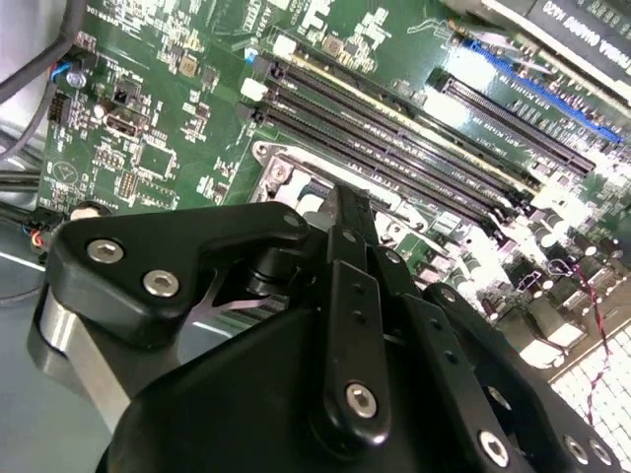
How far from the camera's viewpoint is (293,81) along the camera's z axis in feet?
0.558

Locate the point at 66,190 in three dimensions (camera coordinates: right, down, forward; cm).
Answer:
(-13.1, -2.3, 20.4)

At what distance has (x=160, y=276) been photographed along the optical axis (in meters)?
0.072

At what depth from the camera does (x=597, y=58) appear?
106 mm

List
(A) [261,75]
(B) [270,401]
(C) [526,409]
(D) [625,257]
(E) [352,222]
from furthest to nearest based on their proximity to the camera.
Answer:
(D) [625,257]
(A) [261,75]
(E) [352,222]
(C) [526,409]
(B) [270,401]

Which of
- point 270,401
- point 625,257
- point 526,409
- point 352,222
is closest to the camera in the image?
point 270,401

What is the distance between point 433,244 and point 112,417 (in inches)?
7.36

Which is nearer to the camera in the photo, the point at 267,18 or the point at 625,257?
the point at 267,18

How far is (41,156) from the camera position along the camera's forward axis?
20.9 cm

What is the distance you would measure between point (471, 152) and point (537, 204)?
0.041 meters

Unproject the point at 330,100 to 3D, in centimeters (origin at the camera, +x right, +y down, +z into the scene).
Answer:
(0.7, -6.0, 17.5)

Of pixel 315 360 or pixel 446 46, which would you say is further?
pixel 446 46

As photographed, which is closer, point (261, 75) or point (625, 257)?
point (261, 75)

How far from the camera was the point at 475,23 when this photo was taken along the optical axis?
0.425 ft

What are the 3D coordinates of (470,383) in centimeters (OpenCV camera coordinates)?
(3.1, 3.0, 7.8)

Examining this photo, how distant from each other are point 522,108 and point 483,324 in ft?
0.392

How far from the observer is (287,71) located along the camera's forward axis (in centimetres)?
16.6

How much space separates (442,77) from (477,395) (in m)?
0.141

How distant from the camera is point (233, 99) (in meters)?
0.179

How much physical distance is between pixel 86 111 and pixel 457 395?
0.639 feet

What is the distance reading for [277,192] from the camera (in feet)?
0.645

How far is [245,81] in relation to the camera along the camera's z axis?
0.517ft
